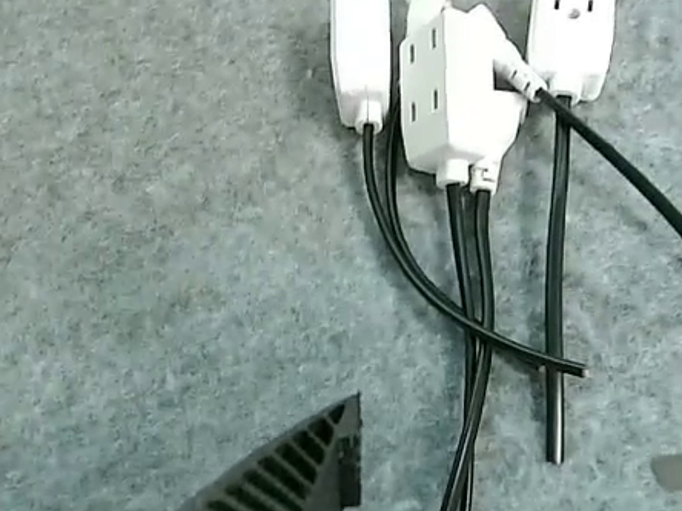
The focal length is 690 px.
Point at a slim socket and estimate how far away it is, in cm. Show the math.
Location: (360, 42)
Edge pixels: (329, 52), (390, 52)
Apparent size = 390 - 329 = 61 px
Real size ≈ 2.1 cm
Distance from the camera = focal length × real size / apparent size = 690 × 2.1 / 61 = 23.8 cm
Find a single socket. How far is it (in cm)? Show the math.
Location: (573, 26)
Edge pixels: (529, 30), (613, 37)
Apparent size = √((613 - 529)² + (37 - 30)²) = 84 px
Real size ≈ 3.0 cm
Distance from the camera = focal length × real size / apparent size = 690 × 3.0 / 84 = 24.6 cm
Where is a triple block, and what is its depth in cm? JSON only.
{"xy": [453, 88], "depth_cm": 22.2}
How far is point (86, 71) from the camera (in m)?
0.279
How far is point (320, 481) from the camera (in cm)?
10.7
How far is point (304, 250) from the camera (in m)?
0.239
